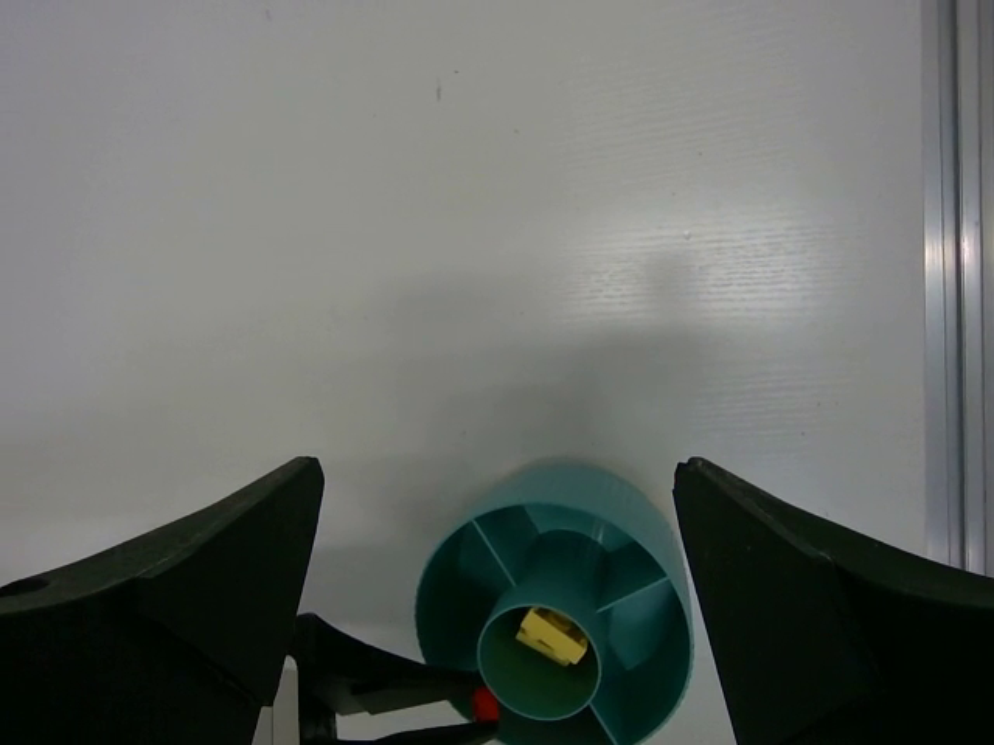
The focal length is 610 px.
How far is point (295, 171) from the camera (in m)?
0.417
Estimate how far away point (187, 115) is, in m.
0.432
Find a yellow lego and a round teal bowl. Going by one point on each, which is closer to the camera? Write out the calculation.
Yellow lego: at (547, 629), depth ≈ 28.9 cm
Round teal bowl: at (564, 539), depth ≈ 37.3 cm
Comparison: 28.9 < 37.3
Closer to the camera: yellow lego
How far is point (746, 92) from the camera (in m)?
0.343
